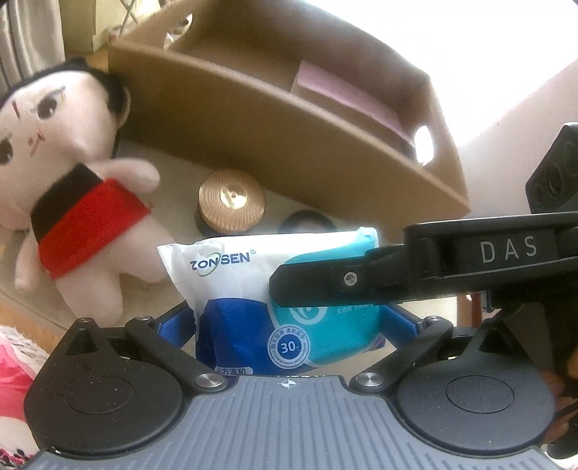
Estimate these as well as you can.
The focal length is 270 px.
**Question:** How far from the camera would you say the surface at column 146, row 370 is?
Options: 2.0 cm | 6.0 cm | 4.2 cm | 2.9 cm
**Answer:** 6.0 cm

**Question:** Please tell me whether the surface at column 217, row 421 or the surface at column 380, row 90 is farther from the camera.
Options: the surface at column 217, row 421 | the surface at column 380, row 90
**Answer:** the surface at column 380, row 90

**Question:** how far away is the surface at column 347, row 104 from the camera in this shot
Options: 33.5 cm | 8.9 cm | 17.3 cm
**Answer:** 33.5 cm

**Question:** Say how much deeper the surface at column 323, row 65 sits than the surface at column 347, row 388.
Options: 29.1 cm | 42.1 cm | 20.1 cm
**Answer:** 29.1 cm

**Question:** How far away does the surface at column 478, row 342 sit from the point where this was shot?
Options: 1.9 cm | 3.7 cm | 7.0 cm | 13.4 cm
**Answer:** 7.0 cm

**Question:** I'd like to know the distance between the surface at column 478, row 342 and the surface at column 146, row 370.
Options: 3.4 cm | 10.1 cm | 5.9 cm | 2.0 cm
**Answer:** 10.1 cm

